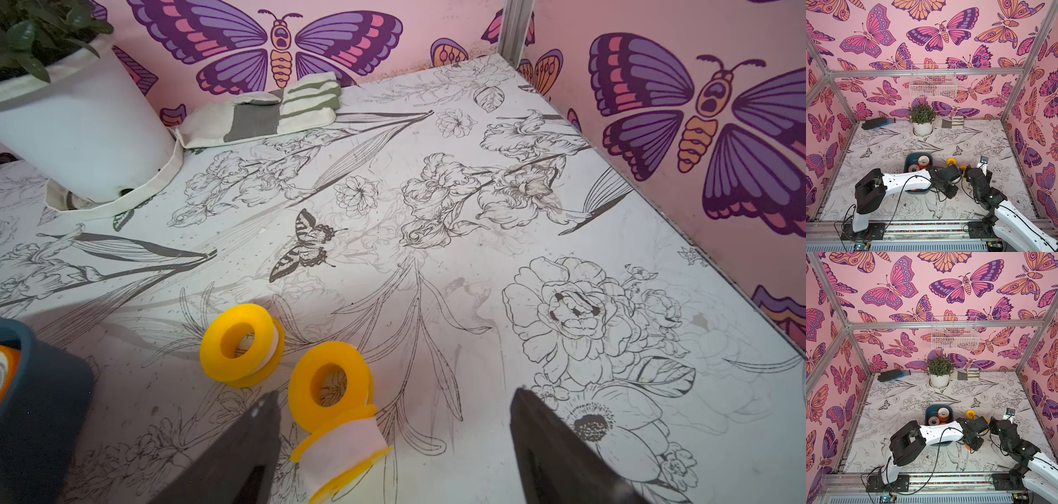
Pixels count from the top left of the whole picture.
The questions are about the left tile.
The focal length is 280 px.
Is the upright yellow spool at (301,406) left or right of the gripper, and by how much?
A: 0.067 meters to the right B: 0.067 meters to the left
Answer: B
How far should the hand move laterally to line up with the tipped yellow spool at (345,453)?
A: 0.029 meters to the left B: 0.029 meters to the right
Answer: A
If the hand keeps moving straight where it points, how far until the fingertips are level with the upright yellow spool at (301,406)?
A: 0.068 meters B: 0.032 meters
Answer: A
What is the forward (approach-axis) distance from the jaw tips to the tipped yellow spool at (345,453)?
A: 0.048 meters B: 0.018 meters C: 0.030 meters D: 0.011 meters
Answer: C
